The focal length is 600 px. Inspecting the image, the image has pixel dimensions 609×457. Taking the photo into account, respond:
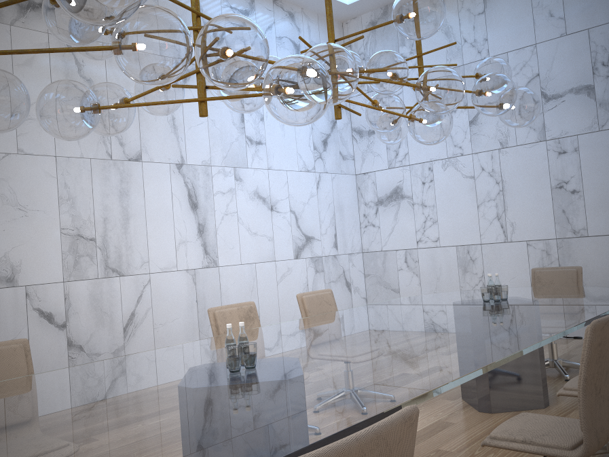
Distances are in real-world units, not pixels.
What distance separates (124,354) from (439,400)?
325 centimetres

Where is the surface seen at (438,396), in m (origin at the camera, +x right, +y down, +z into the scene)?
(1.18, 1.47, 5.33)

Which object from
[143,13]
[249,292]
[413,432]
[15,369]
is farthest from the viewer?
[249,292]

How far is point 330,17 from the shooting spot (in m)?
3.64

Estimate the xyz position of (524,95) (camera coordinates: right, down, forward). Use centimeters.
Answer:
(147, -89, 405)

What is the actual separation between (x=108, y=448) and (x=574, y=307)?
134 inches

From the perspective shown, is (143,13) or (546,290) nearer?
(143,13)

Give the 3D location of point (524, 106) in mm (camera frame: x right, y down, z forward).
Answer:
(1466, -811, 4042)

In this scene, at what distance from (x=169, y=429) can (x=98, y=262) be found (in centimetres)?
457

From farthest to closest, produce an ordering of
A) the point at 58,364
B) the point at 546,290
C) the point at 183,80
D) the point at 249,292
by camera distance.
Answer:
the point at 249,292 > the point at 183,80 > the point at 58,364 > the point at 546,290

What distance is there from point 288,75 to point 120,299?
4660 mm

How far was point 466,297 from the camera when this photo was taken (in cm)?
543

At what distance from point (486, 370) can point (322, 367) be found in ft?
2.36

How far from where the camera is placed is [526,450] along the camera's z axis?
266 centimetres

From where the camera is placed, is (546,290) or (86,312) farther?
(86,312)

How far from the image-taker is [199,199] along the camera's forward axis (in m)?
7.24

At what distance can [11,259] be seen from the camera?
5516mm

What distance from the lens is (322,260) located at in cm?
889

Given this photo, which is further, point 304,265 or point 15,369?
point 304,265

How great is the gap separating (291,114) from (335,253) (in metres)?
6.85

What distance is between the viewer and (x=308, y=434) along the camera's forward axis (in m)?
1.78

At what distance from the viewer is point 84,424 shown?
2088mm

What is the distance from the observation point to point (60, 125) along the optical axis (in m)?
2.67
